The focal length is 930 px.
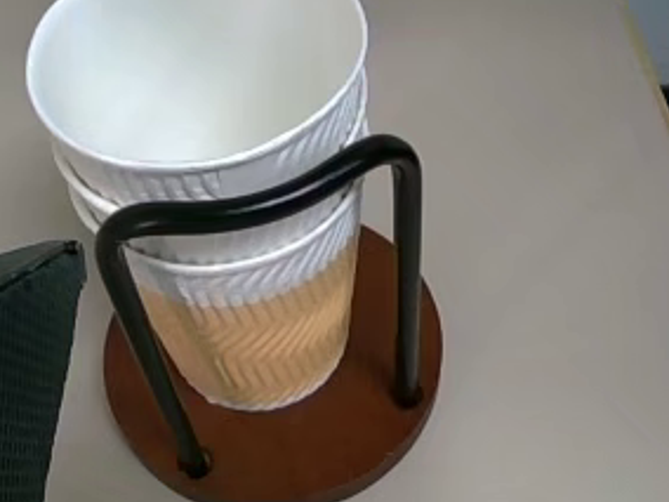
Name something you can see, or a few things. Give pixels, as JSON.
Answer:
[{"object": "wire cup holder", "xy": [272, 413]}]

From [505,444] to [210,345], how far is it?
9.6 cm

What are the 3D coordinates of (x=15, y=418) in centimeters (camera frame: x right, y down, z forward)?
(-2.8, 1.5, 8.2)

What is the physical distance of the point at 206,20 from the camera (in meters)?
0.226

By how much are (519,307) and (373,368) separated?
0.177 ft

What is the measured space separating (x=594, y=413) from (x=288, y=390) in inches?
3.58

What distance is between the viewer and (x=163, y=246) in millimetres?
192

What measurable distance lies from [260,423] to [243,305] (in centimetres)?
6.7

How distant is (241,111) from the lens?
0.240 metres

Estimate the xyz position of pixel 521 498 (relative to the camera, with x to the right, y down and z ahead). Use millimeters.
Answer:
(51, 68, 263)

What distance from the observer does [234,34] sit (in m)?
0.229

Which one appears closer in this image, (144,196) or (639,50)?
(144,196)

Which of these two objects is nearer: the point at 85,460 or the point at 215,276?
the point at 215,276

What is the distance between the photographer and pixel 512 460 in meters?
0.269

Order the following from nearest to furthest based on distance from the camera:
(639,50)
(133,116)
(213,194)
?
1. (213,194)
2. (133,116)
3. (639,50)

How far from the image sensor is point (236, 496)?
257mm

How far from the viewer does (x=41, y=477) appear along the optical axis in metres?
0.090

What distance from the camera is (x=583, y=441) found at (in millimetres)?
272
